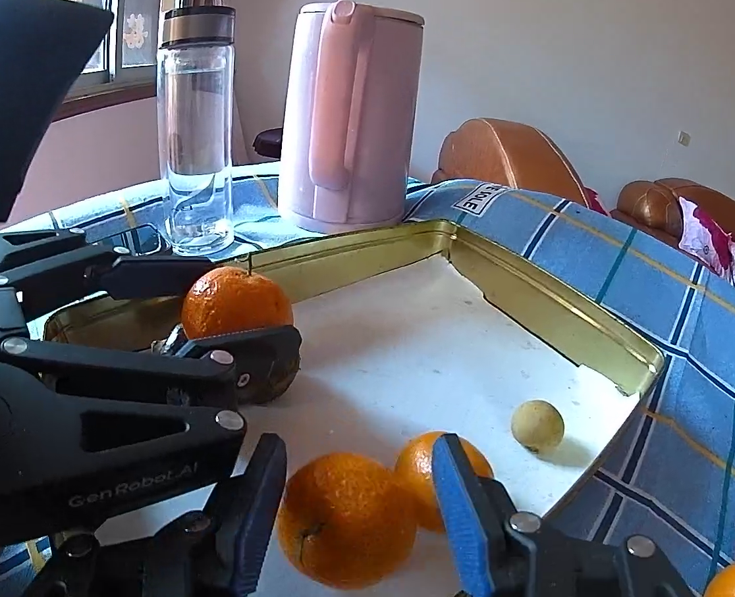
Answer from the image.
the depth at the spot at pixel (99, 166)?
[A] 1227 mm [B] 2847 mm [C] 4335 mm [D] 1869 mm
[A]

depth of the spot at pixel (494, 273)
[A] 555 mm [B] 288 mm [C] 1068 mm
[B]

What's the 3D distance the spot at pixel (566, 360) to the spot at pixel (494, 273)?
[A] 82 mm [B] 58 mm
[A]

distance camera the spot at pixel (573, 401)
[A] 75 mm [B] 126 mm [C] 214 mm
[C]

